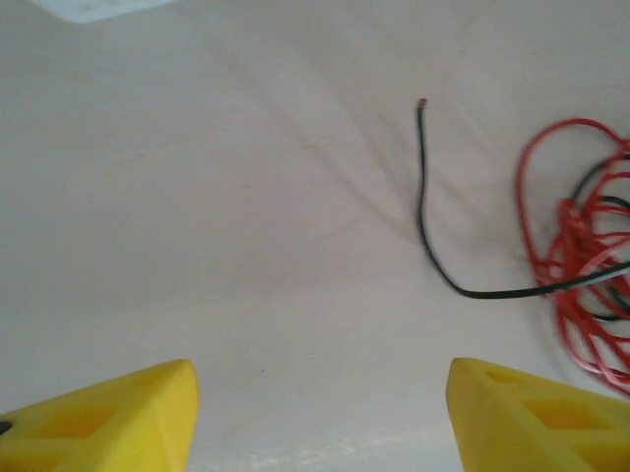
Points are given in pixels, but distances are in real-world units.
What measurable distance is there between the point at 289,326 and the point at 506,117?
0.164m

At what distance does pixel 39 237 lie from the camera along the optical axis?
0.176 meters

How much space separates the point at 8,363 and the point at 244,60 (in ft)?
0.588

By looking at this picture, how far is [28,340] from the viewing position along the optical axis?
0.564 ft

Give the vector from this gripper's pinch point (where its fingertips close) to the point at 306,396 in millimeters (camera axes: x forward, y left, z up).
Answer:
(92, 6, -43)

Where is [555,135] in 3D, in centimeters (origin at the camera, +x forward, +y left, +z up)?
(21.7, -13.6, 5.7)

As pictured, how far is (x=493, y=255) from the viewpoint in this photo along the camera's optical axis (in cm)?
20.5

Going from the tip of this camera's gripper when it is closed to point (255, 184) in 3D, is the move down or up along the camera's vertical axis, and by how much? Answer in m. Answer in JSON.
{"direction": "up", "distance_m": 0.060}

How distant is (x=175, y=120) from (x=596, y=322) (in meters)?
0.237

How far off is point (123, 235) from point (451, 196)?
0.166 metres

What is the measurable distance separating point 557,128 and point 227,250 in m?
0.194

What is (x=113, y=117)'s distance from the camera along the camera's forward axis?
0.609 ft

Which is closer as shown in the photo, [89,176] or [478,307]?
[89,176]

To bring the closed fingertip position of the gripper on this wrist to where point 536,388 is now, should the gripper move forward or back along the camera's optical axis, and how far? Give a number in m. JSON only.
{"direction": "back", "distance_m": 0.020}

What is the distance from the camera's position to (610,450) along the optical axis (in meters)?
0.058

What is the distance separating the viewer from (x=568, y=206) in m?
0.211

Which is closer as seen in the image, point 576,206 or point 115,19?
point 115,19

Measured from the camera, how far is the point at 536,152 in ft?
0.704

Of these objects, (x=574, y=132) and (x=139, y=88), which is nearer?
(x=139, y=88)

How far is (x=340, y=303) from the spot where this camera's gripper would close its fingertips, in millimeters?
99

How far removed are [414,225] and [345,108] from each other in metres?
0.071

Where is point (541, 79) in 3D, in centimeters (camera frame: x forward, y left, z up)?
(21.9, -13.0, 9.0)

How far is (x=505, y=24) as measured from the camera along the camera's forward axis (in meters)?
0.219

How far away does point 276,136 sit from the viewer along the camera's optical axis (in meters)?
0.195

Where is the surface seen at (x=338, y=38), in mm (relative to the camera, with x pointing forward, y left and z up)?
(205, -12, 105)
